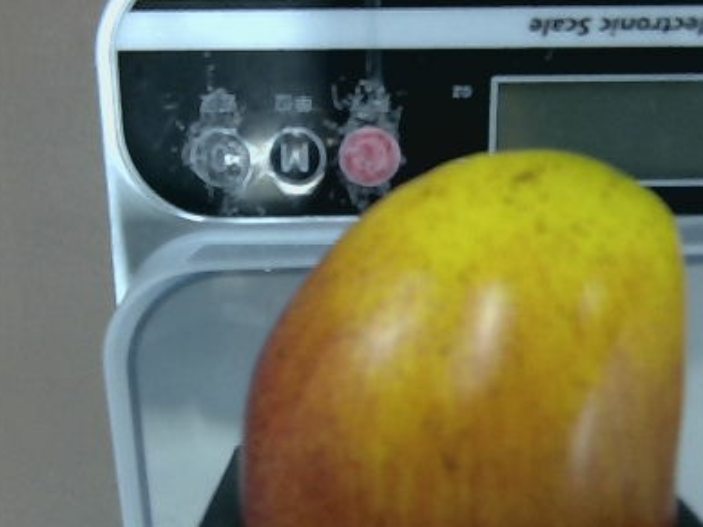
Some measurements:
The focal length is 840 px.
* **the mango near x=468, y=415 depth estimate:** 0.115 m
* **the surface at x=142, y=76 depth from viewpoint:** 0.169 m
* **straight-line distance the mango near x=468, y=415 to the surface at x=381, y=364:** 0.014 m
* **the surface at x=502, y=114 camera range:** 0.171 m
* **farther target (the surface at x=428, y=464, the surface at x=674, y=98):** the surface at x=674, y=98
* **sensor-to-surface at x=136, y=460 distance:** 0.193 m
